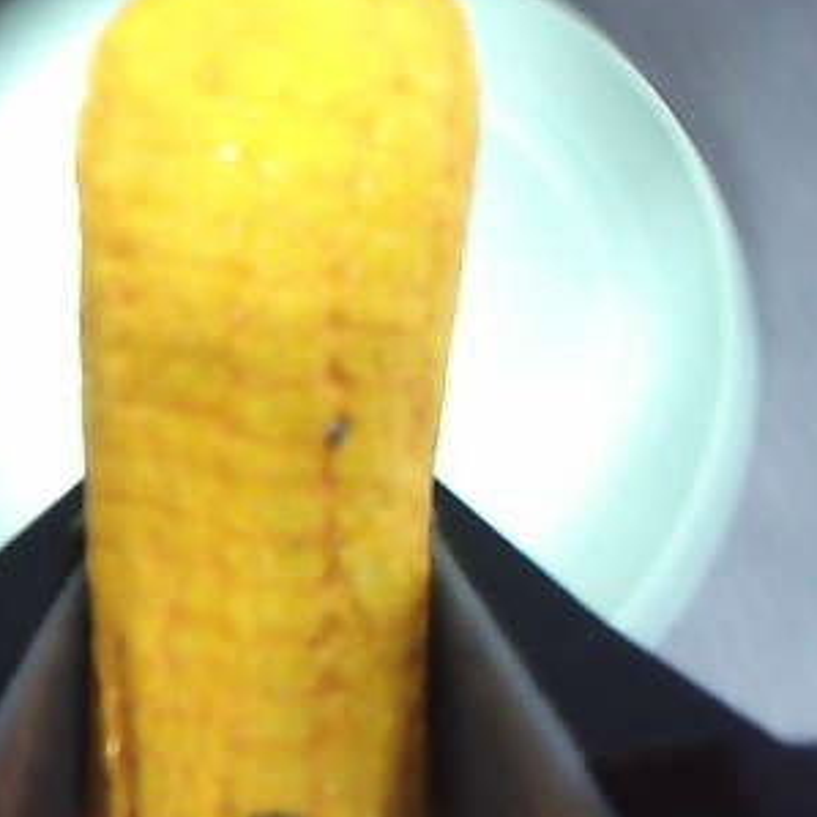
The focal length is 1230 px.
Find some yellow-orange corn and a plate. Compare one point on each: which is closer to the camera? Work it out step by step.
Yellow-orange corn: pixel (280, 113), depth ≈ 9.1 cm
Plate: pixel (602, 372), depth ≈ 29.6 cm
Compare the depths: 9.1 < 29.6
Closer: yellow-orange corn
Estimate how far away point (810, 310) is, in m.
0.30
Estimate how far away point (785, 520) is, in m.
0.31
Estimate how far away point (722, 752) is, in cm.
6.2
